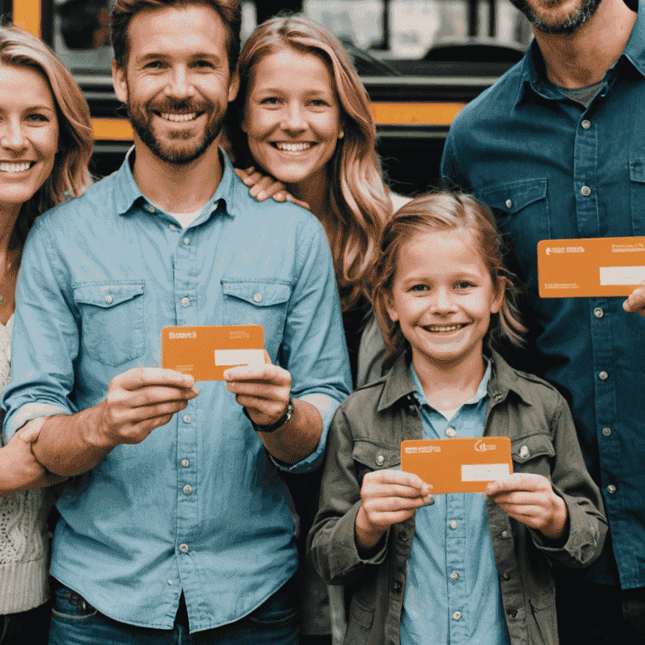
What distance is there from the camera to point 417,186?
3.18 meters

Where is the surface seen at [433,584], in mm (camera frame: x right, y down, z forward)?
(181, 426, 1944)

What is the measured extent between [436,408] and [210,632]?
1.71ft

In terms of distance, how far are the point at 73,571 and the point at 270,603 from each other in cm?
33

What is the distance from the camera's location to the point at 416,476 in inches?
69.9

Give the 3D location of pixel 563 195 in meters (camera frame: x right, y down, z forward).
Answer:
(0.42, -0.22, 2.03)

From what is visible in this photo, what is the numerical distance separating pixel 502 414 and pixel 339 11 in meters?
1.66

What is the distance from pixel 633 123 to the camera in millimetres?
1983

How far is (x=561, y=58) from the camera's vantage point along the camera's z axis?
2.04 m

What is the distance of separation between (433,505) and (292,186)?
2.45 feet

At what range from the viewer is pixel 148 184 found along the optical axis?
201 cm

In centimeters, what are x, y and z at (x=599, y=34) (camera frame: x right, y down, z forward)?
(47, -49, 201)

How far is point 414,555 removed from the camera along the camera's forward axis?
6.41 ft

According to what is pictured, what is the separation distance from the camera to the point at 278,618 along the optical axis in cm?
201

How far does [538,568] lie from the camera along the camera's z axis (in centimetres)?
197

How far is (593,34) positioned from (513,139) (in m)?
0.23

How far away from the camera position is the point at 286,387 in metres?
1.78

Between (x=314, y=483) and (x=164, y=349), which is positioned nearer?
(x=164, y=349)

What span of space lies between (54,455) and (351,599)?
558 millimetres
